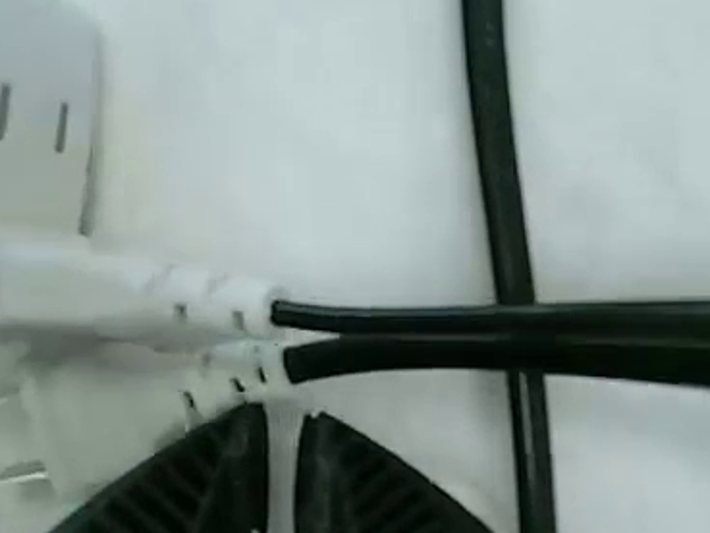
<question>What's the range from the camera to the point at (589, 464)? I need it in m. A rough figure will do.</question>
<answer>0.11 meters</answer>
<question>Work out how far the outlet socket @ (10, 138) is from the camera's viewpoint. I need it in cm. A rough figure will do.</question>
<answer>11 centimeters</answer>
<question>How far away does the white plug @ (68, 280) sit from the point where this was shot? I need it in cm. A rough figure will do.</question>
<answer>11 centimeters</answer>
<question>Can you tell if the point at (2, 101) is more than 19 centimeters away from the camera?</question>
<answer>no</answer>
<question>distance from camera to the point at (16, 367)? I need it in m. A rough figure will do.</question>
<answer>0.14 meters</answer>
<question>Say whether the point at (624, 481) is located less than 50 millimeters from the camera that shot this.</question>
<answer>no</answer>
